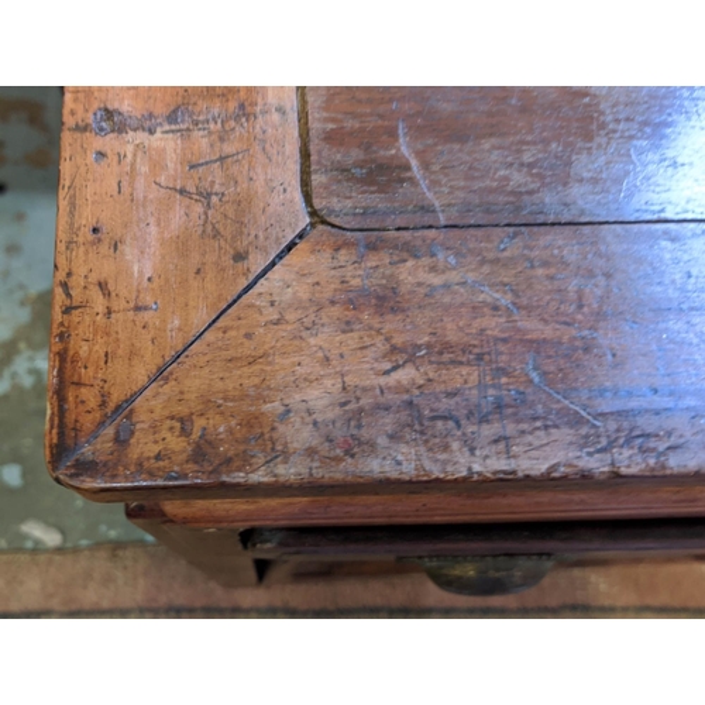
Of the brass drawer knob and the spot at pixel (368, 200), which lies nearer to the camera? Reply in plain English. The spot at pixel (368, 200), by the look of it.
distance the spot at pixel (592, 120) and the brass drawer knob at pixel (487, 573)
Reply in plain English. Around 255 mm.
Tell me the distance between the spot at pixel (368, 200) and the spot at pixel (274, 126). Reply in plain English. They're about 51 mm apart.
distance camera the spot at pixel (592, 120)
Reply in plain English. About 408 mm from the camera.
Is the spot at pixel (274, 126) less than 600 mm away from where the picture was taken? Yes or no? Yes
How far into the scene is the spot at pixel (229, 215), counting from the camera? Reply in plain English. Roughly 392 mm from the viewpoint.
